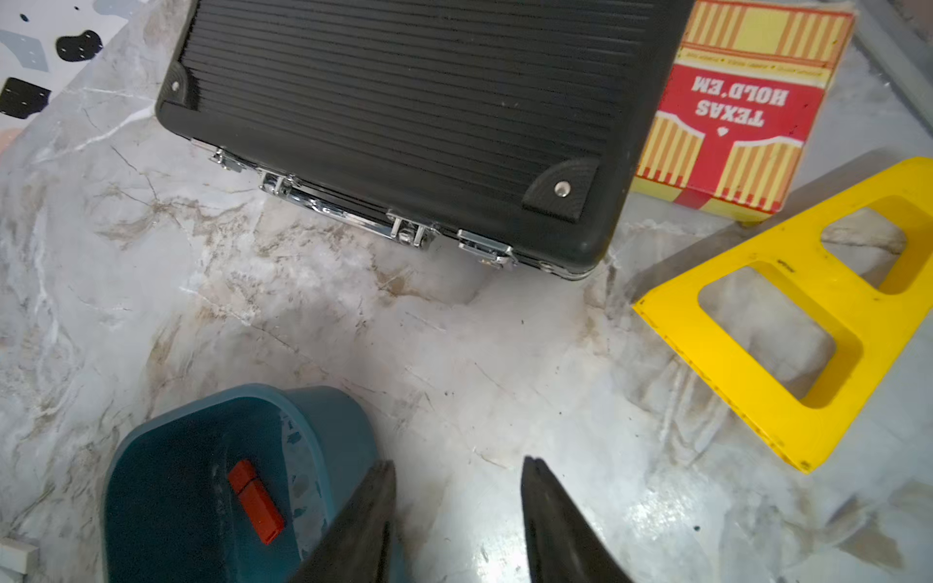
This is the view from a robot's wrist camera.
> Would you say the black case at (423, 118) is left or right of the gripper?
Compared with the jaws, the black case is off to the left.
> What distance along the pointing axis separates the jaws from the black case? (in mm)
The approach depth from the fingertips to the black case is about 112 mm.
> As seen by the hand camera, should the hand move up or down to line up on the black case?
To be aimed dead at the black case, I should move in my camera view up.
